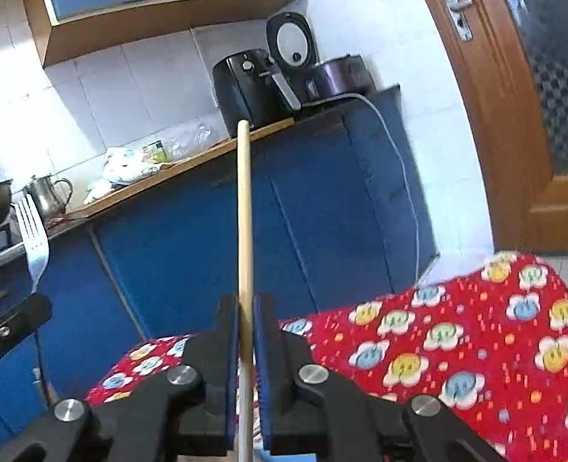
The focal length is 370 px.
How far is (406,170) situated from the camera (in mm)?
1403

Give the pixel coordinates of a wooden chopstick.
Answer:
[243, 215]

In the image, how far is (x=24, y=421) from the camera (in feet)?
1.756

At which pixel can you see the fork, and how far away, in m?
(34, 245), 0.204 m

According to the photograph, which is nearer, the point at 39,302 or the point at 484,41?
the point at 39,302

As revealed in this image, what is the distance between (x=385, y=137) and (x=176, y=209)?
870 mm

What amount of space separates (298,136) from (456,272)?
90.5 centimetres

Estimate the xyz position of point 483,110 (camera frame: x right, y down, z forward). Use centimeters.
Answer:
(73.5, -41.8, 113.5)

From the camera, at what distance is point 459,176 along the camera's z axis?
135.5 centimetres

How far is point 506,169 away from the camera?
1173 millimetres

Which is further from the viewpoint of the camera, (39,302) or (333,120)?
(333,120)

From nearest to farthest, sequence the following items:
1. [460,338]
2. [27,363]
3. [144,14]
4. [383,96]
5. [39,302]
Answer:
[39,302], [460,338], [27,363], [144,14], [383,96]

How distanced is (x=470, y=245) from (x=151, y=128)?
1387 mm

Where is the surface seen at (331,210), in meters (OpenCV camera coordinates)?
(0.145, -0.061, 1.107)

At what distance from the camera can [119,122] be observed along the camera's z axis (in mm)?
1150

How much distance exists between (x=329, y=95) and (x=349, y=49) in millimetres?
305

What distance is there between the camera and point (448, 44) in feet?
3.611

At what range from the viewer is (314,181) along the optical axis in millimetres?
1057

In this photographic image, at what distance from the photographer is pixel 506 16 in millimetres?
903
